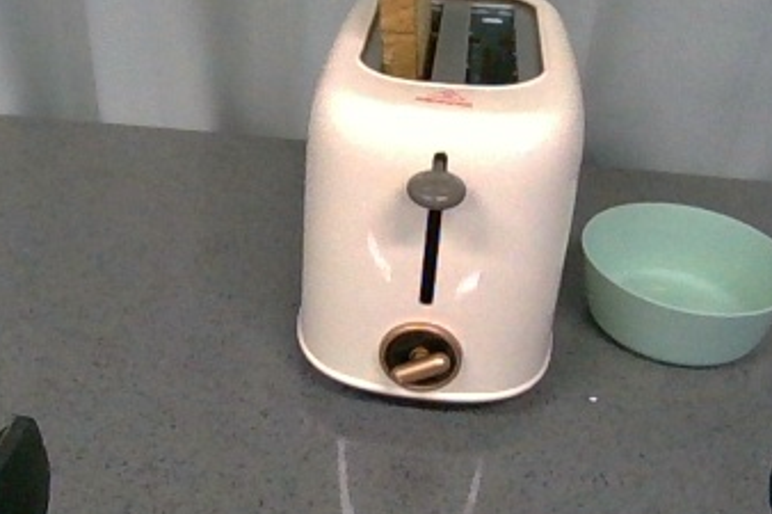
[request] Is the gap between the fingertips and the toaster near (441, 193) smaller than 57 centimeters?
[reply] Yes
